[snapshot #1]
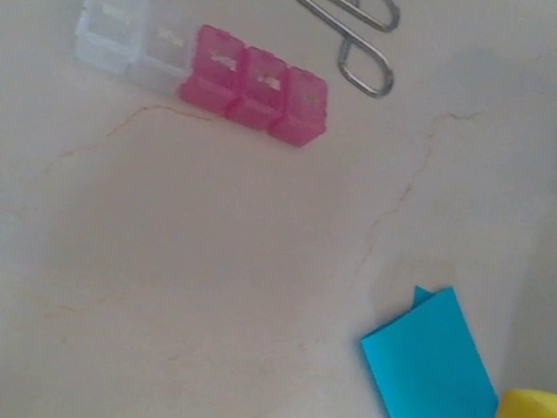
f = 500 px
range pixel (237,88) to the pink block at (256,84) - 0.5in
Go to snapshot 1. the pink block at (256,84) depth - 10.9in
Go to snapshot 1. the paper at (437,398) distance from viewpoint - 11.8in
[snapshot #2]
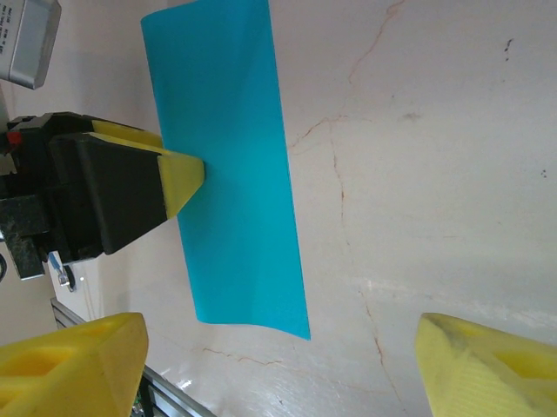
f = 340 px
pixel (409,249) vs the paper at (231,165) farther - the paper at (231,165)
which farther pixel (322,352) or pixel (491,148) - pixel (322,352)
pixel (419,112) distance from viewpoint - 5.0in
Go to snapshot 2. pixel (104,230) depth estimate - 6.7in
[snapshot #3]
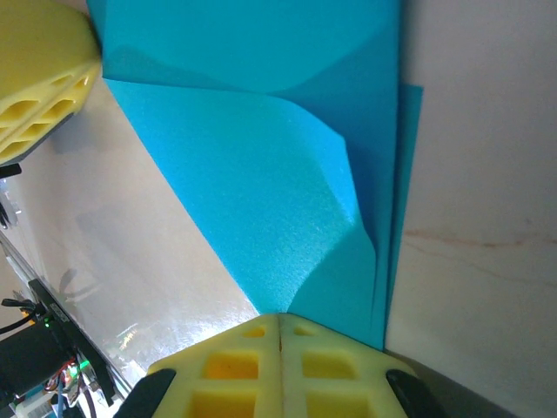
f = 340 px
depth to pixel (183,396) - 2.2in
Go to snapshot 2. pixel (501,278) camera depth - 4.7in
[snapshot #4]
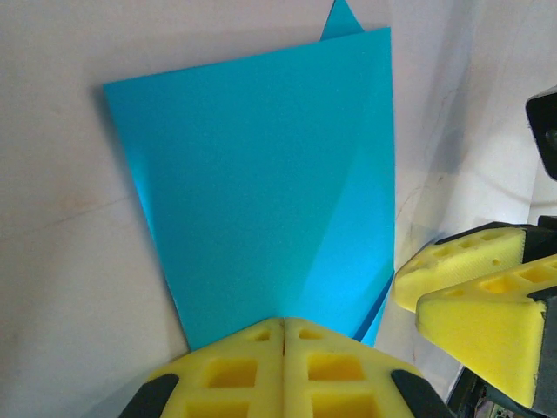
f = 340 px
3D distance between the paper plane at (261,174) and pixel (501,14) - 8.4in
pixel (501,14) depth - 8.0in
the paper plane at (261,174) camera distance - 3.1in
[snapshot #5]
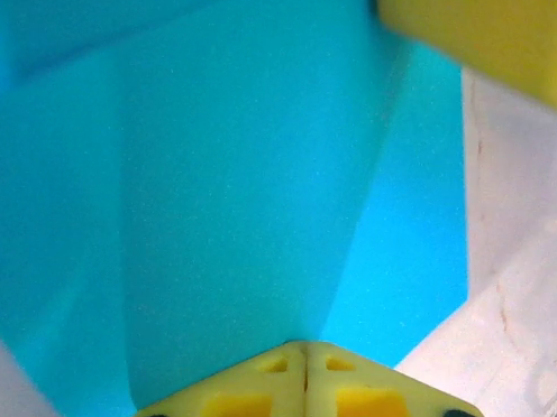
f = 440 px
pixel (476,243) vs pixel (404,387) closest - pixel (404,387)
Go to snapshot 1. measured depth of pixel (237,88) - 10.6in
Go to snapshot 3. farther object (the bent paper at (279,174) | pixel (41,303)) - pixel (41,303)
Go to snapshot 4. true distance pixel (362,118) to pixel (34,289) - 3.7in
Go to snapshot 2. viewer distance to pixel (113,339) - 3.1in
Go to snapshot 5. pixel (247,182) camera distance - 2.9in
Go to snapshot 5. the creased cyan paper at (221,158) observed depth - 2.7in
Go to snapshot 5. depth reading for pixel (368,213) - 3.7in
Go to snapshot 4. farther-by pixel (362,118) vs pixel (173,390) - 1.9in
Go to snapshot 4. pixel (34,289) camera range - 2.0in
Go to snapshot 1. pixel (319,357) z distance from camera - 10.5in
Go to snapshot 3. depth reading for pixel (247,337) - 3.0in
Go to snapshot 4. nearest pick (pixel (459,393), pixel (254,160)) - pixel (254,160)
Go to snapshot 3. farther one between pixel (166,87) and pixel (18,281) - pixel (18,281)
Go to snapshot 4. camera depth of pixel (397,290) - 6.1in
